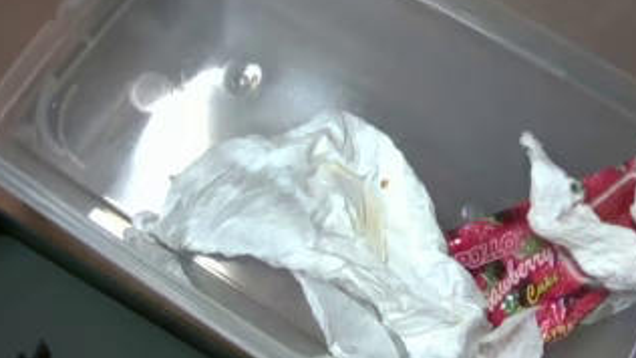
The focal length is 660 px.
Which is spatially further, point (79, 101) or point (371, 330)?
point (79, 101)

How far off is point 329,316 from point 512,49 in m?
0.153

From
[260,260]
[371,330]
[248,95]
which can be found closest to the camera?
[371,330]

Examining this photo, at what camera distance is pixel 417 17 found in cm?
31.0

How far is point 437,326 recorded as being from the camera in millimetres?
230

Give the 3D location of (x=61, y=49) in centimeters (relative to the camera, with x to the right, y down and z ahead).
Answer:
(-11.9, -6.1, 31.6)

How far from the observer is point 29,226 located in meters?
0.296

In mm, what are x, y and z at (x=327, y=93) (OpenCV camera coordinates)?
(5, -40, 304)

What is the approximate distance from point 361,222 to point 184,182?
73 millimetres

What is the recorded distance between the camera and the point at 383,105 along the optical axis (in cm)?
30.0

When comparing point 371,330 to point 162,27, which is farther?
point 162,27

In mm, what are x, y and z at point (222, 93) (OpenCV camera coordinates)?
(-44, -40, 308)

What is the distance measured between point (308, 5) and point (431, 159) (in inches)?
3.83

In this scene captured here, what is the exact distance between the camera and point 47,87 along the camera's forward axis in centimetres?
31.1

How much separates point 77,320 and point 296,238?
102mm

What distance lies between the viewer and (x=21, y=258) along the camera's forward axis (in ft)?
0.954

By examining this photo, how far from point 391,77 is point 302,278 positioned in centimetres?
10.6

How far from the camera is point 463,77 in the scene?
0.300 m

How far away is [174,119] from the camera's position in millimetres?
306

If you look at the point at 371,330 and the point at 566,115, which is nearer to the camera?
the point at 371,330

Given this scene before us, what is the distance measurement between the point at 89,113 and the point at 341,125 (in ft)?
0.399

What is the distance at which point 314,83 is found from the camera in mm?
306

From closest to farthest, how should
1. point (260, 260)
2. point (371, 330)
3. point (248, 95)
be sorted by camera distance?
point (371, 330)
point (260, 260)
point (248, 95)
